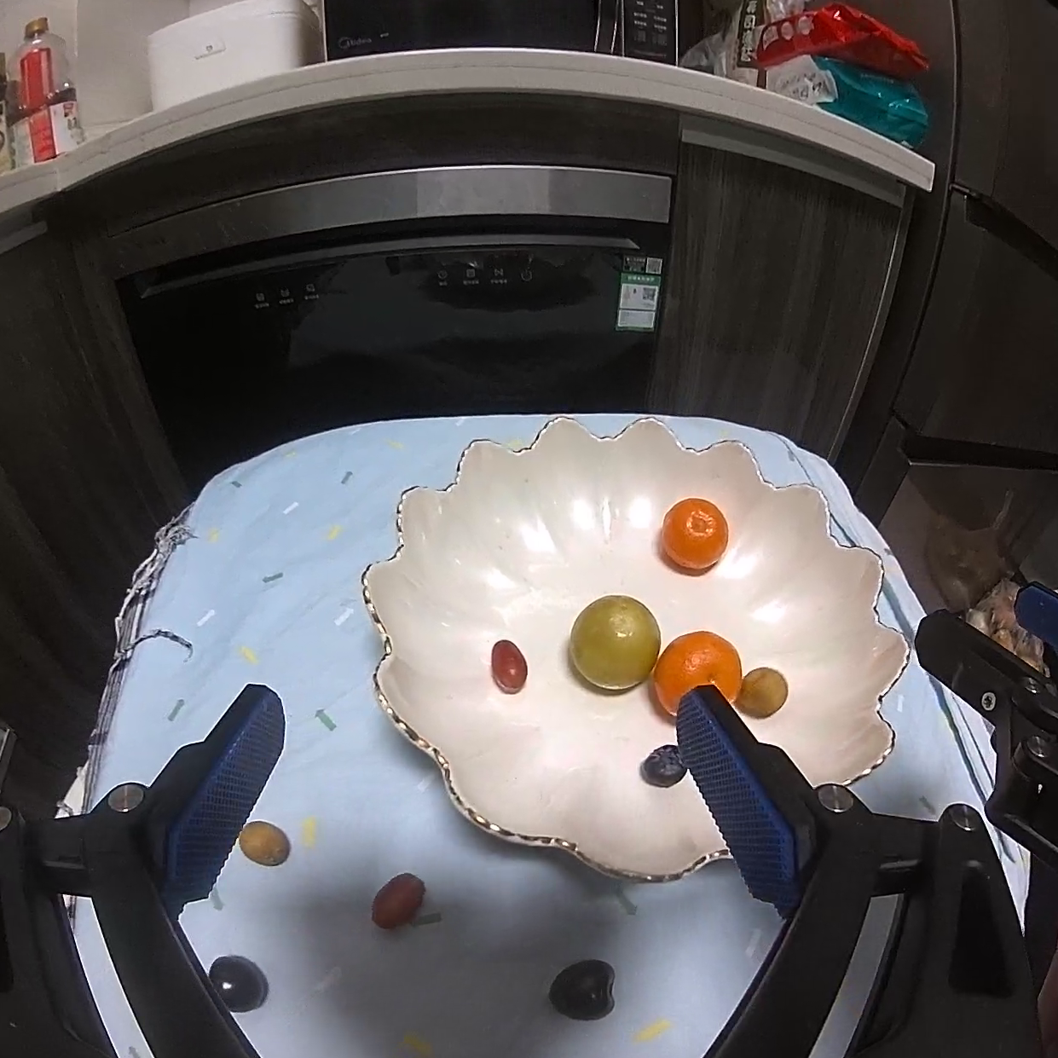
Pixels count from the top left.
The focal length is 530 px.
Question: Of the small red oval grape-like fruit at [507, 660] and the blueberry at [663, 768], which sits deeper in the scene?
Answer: small red oval grape-like fruit

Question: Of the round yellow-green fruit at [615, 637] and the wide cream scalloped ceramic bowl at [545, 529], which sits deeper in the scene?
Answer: wide cream scalloped ceramic bowl

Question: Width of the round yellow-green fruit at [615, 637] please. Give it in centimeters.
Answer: 4.6

